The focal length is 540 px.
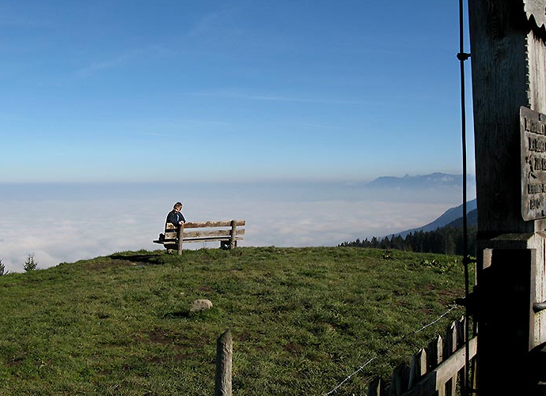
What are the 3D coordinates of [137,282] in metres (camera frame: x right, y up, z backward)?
(-3.78, -2.36, -14.77)

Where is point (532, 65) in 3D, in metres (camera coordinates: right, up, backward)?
(1.67, 0.86, -3.55)

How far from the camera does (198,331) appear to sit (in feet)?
33.7

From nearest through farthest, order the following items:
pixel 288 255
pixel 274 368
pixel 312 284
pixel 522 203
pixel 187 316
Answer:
pixel 522 203
pixel 274 368
pixel 187 316
pixel 312 284
pixel 288 255

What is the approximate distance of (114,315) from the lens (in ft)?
37.5

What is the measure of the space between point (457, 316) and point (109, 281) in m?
9.33

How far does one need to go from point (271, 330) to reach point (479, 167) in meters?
7.38

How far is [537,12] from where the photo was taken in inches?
140

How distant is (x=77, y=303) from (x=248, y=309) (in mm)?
4132

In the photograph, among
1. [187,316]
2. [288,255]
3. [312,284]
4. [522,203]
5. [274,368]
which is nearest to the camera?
[522,203]

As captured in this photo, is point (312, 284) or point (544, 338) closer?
point (544, 338)

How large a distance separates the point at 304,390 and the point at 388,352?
2.10 metres

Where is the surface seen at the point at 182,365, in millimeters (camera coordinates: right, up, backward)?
(-1430, -2647, -8383)

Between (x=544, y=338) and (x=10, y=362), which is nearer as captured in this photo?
(x=544, y=338)

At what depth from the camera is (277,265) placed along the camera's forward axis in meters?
16.7

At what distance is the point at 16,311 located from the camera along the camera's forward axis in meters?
12.1

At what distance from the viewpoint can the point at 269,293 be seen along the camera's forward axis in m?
13.1

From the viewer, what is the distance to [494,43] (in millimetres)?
3541

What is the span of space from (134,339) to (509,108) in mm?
8279

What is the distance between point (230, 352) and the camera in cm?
362

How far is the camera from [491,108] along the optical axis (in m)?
3.53

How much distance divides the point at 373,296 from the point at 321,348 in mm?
4008

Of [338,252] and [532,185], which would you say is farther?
[338,252]
